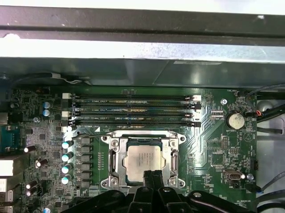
**Question:** Let me check the distance from the surface at (207, 129) to the cpu near (143, 163).
A. 4.4cm
B. 1.0cm
C. 9.1cm
D. 2.1cm
**Answer:** C

**Question:** Please tell me the depth of the surface at (10, 167) as seen from the camera.
A. 7.6cm
B. 4.9cm
C. 11.8cm
D. 18.3cm
**Answer:** D

**Question:** Find the distance between the cpu near (143, 163) and the camera.
A. 21.0cm
B. 35.0cm
**Answer:** A

**Question:** Distance of the socket near (115, 164) from the lens?
A. 7.1cm
B. 10.2cm
C. 14.6cm
D. 21.0cm
**Answer:** D

**Question:** What's the length of the vector from the surface at (20, 31) to the socket near (115, 164)?
A. 2.9cm
B. 9.6cm
C. 5.3cm
D. 17.4cm
**Answer:** D

**Question:** From the camera's viewpoint, is the motherboard near (213, 146) closer in than the surface at (150, 27)?
A. No
B. Yes
**Answer:** A

